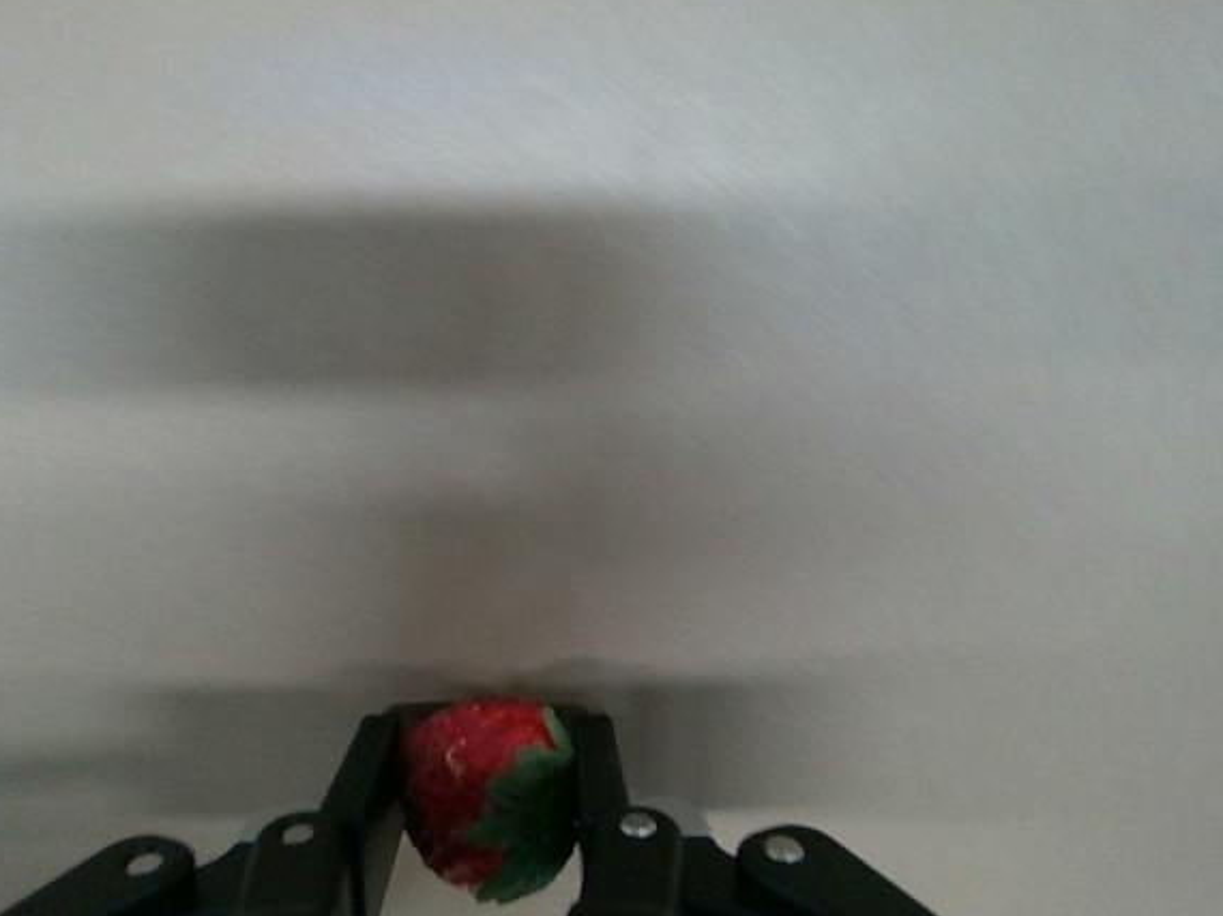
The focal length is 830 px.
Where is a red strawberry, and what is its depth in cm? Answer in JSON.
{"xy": [485, 762], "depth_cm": 13.6}
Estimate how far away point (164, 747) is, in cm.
15.2
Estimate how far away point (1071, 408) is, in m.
0.137
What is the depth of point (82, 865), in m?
0.108
